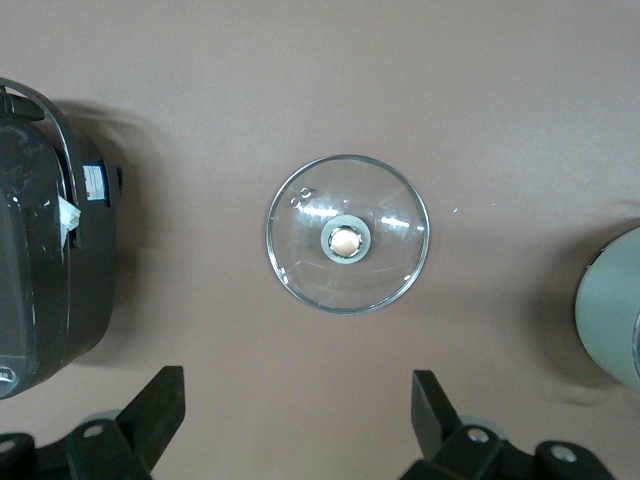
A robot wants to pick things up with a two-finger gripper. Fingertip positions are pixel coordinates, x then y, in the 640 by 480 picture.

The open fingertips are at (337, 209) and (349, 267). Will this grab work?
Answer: Yes

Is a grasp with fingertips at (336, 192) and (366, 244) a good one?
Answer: No

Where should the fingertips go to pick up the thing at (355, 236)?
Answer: [[314, 239], [377, 236]]

